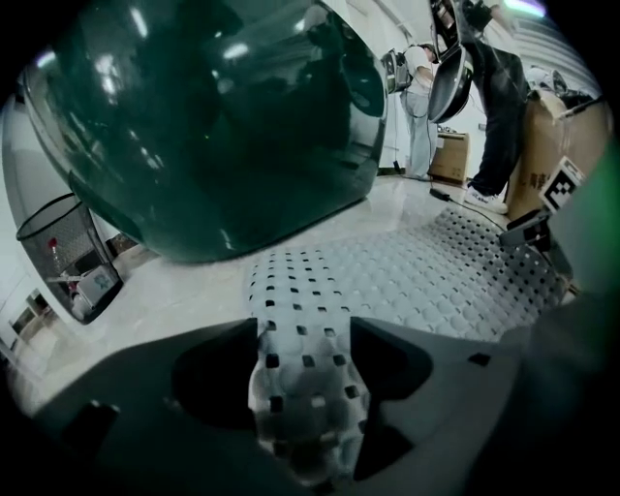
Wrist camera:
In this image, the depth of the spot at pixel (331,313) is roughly 5 in.
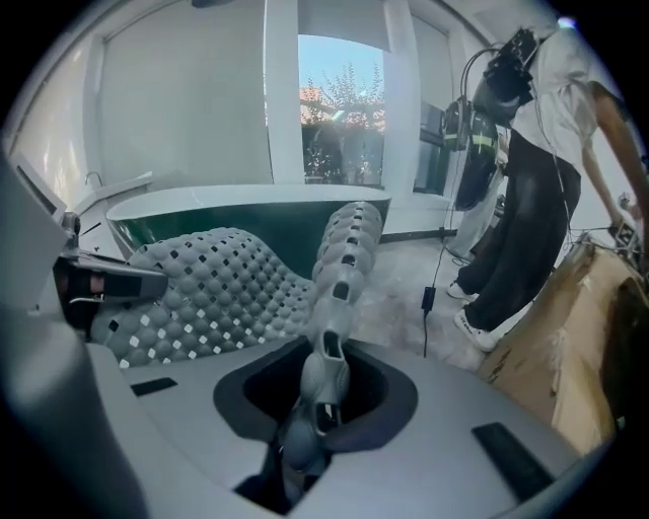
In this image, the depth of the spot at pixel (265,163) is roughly 38 in.
